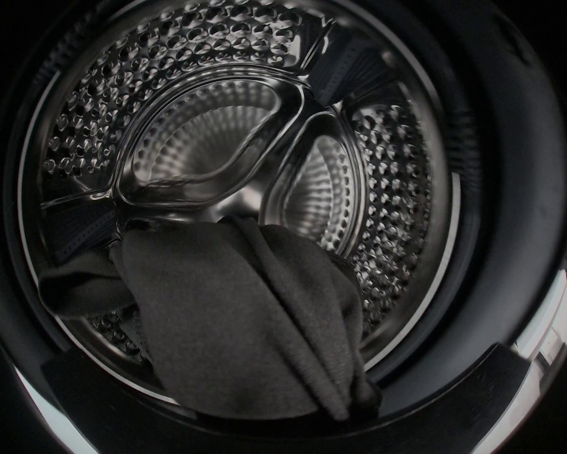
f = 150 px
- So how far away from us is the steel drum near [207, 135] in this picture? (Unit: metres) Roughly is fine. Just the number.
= 0.22
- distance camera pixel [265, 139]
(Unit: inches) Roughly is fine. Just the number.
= 9
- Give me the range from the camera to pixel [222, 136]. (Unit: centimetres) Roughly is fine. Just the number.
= 22
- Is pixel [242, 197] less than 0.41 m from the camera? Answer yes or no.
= Yes.
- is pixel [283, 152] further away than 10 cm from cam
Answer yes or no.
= Yes.
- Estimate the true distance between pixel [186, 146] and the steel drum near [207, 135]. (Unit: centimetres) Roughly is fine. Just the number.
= 4
